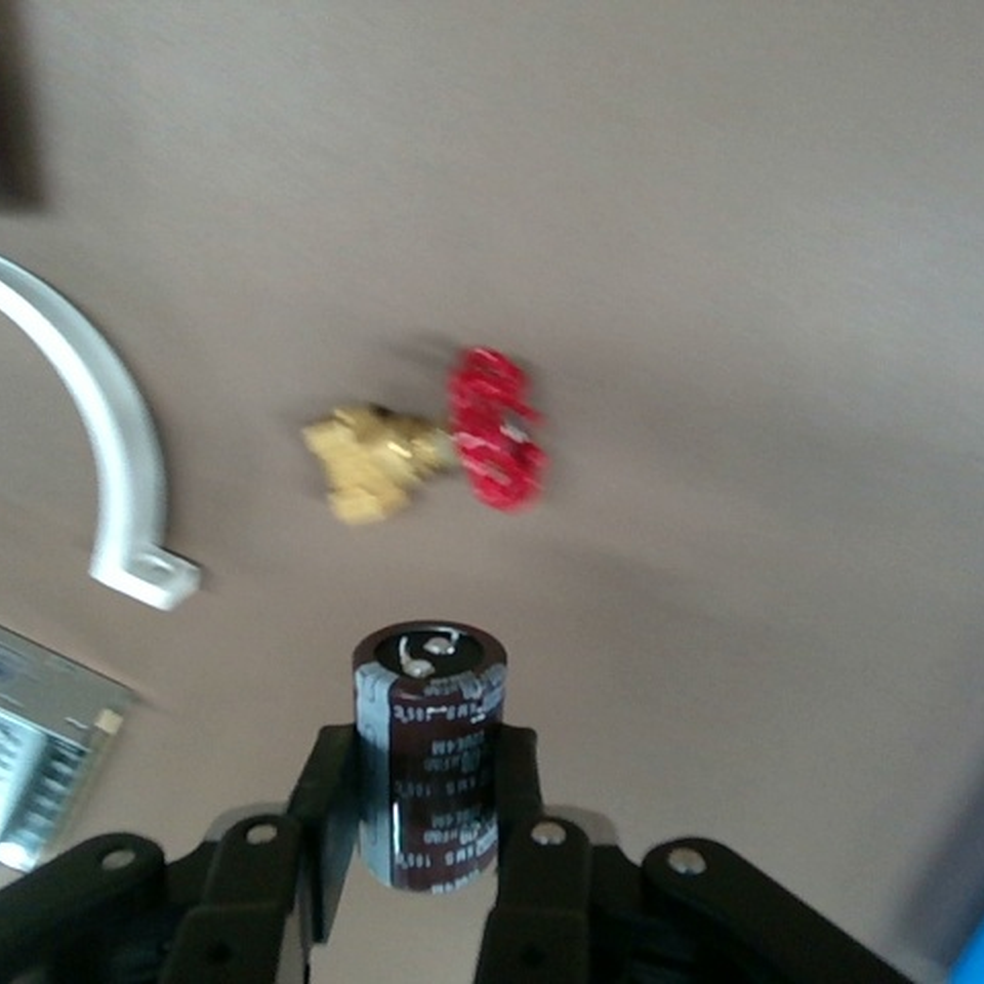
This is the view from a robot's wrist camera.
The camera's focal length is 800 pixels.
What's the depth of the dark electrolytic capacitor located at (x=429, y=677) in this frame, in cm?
14.6 cm

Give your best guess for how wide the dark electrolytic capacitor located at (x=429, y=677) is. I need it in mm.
25 mm

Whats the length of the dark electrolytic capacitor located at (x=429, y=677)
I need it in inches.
2.0 in

